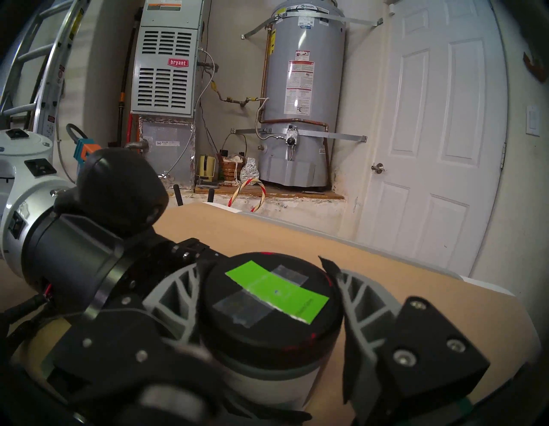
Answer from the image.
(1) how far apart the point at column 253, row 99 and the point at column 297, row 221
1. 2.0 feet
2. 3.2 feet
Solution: 2. 3.2 feet
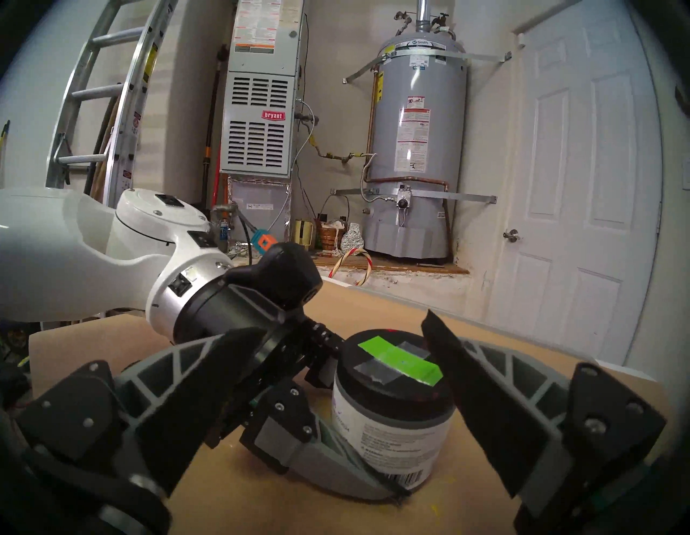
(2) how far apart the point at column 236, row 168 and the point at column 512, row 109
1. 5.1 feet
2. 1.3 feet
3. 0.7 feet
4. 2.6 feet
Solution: 1. 5.1 feet
